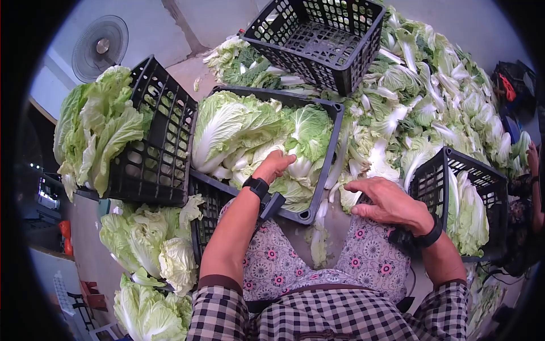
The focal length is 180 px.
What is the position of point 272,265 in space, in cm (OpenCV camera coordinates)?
(-3.2, 20.4, 35.2)

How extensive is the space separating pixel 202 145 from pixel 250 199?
0.25 meters

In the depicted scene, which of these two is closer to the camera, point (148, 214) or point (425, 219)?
point (425, 219)

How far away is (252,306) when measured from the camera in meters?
0.31

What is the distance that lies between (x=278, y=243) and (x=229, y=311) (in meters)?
0.25

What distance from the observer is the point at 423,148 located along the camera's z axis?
0.59 meters

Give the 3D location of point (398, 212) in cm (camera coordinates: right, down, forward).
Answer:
(17.4, 6.0, 22.8)

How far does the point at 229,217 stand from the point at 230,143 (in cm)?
25.8

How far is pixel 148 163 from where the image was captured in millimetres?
313

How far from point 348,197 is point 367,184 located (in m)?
0.36

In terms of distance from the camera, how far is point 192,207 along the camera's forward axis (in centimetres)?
43.5

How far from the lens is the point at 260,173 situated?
14.09 inches

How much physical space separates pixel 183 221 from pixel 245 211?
28.0cm

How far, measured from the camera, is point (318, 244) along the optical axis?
60.6cm

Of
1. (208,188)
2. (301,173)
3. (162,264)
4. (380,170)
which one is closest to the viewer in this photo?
(162,264)

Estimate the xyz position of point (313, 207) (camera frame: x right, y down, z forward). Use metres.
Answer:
(0.058, 0.074, 0.380)

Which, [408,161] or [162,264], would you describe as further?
[408,161]

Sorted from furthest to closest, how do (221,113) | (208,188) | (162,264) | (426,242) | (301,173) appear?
(208,188) → (301,173) → (221,113) → (162,264) → (426,242)

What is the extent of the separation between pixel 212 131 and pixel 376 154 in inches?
23.47

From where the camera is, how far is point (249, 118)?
442 millimetres

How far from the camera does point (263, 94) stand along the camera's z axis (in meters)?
0.53

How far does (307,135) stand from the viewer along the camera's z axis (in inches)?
19.04
